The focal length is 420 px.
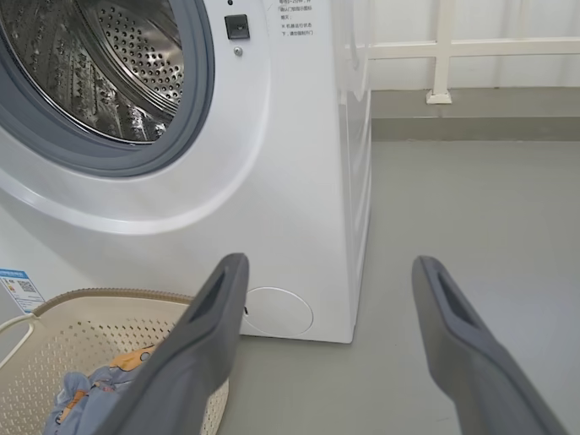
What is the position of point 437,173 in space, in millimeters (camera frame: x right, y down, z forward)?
(357, -107, 997)

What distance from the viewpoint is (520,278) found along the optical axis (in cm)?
68.7

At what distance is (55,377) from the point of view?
0.590m

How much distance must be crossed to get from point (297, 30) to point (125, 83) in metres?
0.385

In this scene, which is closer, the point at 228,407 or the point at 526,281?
the point at 228,407

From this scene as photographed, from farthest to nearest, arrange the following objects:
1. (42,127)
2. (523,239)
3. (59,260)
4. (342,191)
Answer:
(523,239) > (59,260) > (42,127) > (342,191)

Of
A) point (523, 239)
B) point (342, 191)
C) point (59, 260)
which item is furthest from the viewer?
point (523, 239)

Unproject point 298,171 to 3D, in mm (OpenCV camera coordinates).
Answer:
(8, -49, 442)

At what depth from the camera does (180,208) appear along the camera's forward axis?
53.1 cm

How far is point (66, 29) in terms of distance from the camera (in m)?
0.583

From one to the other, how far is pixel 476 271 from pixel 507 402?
2.334ft

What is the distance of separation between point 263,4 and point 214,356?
1.118 ft

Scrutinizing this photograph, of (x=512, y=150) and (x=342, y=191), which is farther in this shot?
(x=512, y=150)

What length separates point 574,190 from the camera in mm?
877

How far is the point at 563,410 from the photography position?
1.629 ft

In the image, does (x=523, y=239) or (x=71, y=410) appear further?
(x=523, y=239)

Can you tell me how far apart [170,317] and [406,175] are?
0.659 meters

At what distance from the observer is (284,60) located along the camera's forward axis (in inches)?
14.75

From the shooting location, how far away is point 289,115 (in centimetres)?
40.6

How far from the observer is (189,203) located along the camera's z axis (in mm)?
523

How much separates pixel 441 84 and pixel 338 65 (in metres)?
0.875

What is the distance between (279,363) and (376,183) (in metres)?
0.523

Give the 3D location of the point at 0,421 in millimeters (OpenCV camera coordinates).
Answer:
(-340, 239, 511)
